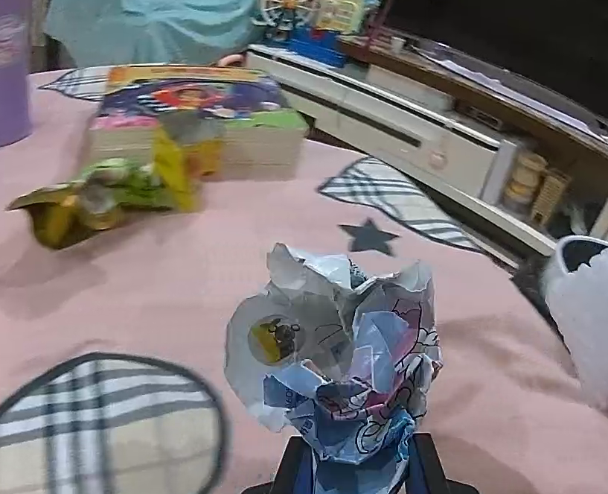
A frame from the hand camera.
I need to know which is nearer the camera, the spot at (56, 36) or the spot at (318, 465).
spot at (318, 465)
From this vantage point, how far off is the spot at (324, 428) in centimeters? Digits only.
10.6
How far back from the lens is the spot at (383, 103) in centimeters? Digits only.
149.0
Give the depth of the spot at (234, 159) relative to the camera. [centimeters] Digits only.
36.6
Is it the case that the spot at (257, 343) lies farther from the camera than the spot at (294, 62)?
no
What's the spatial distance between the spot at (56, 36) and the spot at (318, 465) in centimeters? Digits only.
243.3
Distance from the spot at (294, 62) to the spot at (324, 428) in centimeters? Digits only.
177.7
